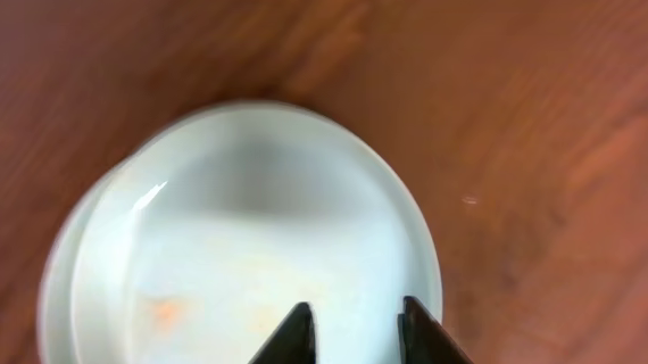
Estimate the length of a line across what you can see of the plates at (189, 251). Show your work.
Physical size ≈ 21.5 cm
Opposite edges: (51, 251), (434, 251)
Size in the image = 434 - 51 = 383 px
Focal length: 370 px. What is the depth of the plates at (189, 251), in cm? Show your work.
Depth = focal length · physical size / size in the image = 370 · 21.5 / 383 = 20.8 cm
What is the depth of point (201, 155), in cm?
22.6
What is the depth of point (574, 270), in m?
0.230
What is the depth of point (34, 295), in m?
0.211
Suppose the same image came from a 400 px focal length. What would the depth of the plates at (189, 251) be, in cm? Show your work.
Depth = focal length · physical size / size in the image = 400 · 21.5 / 383 = 22.5 cm
